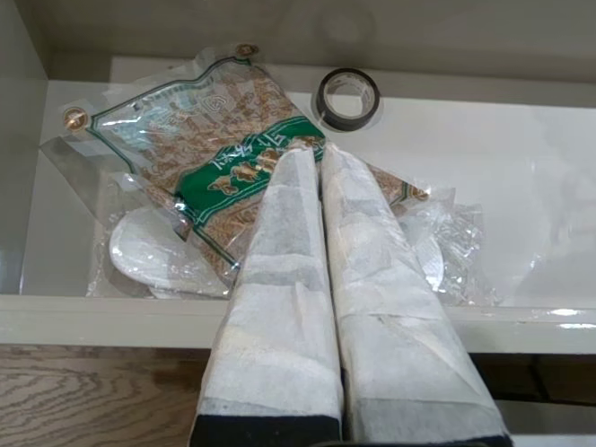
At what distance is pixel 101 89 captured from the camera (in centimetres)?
59.1

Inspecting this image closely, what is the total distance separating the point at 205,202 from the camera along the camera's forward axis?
46.7 cm

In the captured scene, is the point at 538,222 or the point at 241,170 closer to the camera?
the point at 241,170

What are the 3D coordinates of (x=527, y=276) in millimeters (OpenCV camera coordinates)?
(230, 53, 605)

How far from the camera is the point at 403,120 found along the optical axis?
0.630 m

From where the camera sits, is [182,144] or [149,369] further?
[149,369]

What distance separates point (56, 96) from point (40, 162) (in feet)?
0.243

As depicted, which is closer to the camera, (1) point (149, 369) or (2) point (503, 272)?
(2) point (503, 272)

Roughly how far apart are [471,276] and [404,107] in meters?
0.191

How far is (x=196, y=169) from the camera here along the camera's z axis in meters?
0.499

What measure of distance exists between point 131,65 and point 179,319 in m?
0.338

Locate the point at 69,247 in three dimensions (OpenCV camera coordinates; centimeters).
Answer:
(-21.6, 2.2, 54.1)

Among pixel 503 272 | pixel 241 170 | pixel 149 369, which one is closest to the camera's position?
pixel 241 170

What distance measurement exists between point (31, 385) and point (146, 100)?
21.99 inches

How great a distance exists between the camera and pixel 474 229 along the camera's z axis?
607 millimetres

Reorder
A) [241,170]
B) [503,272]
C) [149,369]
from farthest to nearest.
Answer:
[149,369]
[503,272]
[241,170]

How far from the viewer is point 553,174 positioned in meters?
0.637

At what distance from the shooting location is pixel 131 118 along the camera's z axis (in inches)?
21.45

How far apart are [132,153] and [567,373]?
829mm

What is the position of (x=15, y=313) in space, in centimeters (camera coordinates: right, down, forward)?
(-17.2, 5.5, 34.9)

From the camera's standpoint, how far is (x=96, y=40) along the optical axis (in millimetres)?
569

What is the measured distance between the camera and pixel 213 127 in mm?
559

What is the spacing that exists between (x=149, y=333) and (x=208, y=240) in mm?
102
